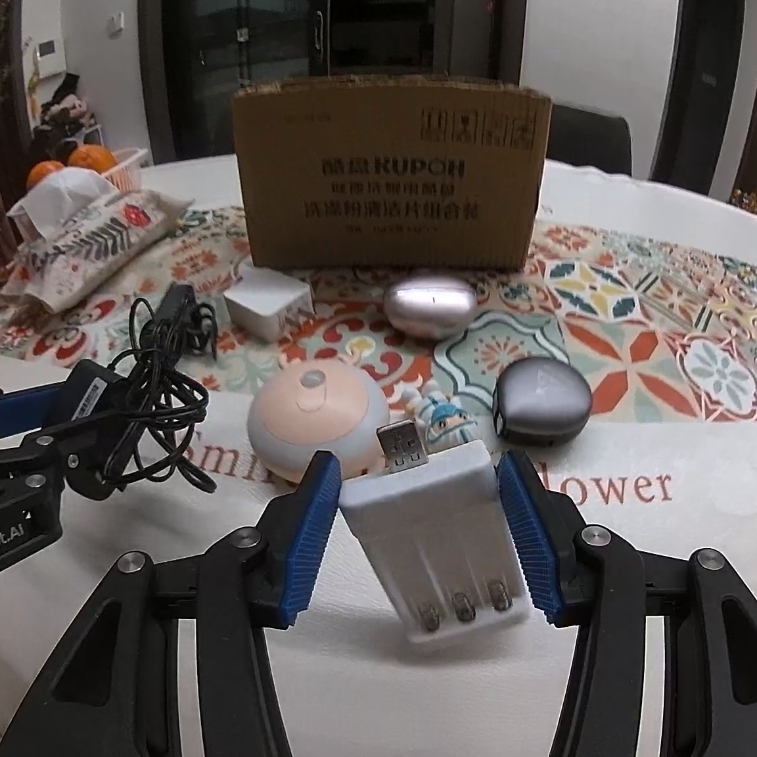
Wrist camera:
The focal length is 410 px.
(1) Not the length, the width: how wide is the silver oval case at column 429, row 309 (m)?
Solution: Just about 0.060 m.
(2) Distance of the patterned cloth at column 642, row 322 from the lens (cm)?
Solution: Roughly 29.0 cm from the viewpoint.
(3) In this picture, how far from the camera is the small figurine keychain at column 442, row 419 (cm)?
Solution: It's about 18.4 cm away.
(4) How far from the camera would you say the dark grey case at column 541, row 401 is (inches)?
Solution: Its depth is about 7.6 in.
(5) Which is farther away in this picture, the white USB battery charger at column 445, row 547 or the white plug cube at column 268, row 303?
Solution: the white plug cube
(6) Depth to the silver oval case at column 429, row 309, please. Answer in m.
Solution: Close to 0.248 m.
